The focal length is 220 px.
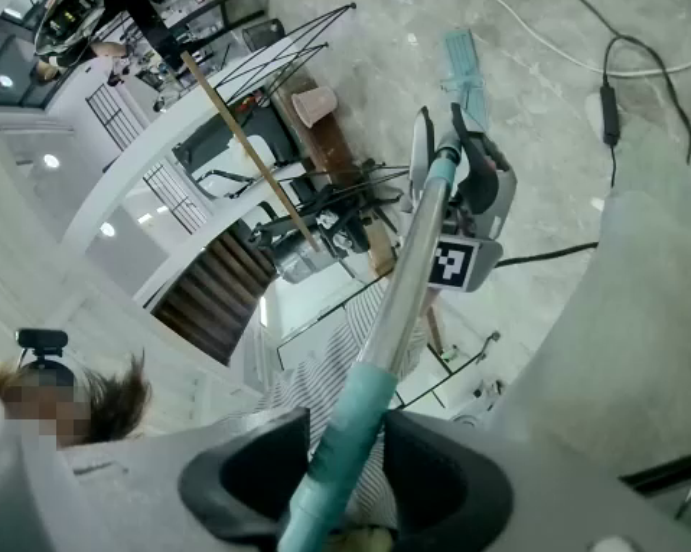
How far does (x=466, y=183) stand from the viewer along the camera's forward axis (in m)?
0.218

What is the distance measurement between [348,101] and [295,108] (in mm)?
474

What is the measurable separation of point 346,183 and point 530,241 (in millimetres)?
1486

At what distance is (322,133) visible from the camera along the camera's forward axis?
1.605 meters

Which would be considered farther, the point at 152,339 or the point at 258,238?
the point at 152,339

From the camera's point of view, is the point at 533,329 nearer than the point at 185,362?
Yes

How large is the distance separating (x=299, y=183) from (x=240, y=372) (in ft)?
8.401

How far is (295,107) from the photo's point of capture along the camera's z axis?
4.649 feet

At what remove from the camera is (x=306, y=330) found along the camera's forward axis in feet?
7.165

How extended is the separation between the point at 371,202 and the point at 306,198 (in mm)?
1165

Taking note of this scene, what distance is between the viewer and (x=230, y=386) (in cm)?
235.5

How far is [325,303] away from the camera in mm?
4112

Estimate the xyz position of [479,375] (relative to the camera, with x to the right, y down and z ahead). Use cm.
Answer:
(136.2, 97.9, 185.1)

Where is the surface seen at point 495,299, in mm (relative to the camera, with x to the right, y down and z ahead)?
(861, 116, 1103)

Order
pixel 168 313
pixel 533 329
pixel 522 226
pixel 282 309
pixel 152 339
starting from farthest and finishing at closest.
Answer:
pixel 282 309
pixel 168 313
pixel 152 339
pixel 533 329
pixel 522 226

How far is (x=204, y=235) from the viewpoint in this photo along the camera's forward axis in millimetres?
1931

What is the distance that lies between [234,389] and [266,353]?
1.102 metres

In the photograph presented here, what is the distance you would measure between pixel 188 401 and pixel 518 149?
10.143ft

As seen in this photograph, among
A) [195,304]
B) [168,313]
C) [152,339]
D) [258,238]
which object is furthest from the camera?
[195,304]

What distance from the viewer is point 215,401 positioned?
81.22 inches

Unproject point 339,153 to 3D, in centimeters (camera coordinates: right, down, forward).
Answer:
(-4.9, -101.5, 170.8)

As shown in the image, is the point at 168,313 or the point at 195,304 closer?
the point at 168,313

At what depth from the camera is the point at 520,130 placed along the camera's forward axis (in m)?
0.492
